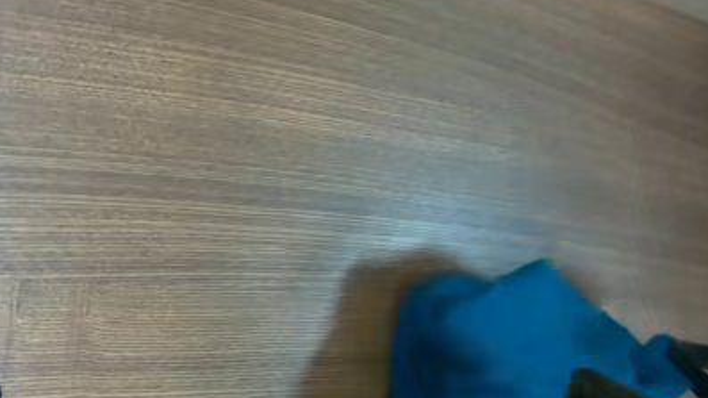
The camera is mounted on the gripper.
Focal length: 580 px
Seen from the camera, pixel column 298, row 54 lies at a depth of 38.8 cm.
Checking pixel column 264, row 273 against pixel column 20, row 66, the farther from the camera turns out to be pixel column 264, row 273.
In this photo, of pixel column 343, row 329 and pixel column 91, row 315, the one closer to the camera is pixel column 91, row 315.
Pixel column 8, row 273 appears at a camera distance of 28.9 cm.
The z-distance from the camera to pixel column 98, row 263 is 31.3 cm.
